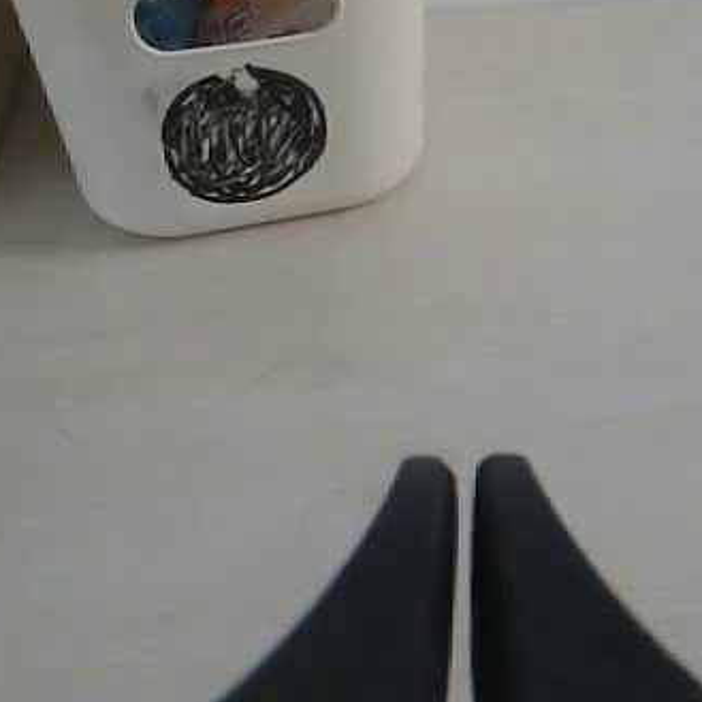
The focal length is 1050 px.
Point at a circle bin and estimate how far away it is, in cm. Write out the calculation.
Pixel: (218, 137)
Edges: (18, 8), (421, 8)
Size in pixels = 421 - 18 = 403 px
True size ≈ 15.6 cm
Distance = focal length * true size / size in pixels = 1050 * 15.6 / 403 = 40.6 cm
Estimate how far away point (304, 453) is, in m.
0.36
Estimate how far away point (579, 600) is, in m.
0.09
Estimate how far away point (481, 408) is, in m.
0.38
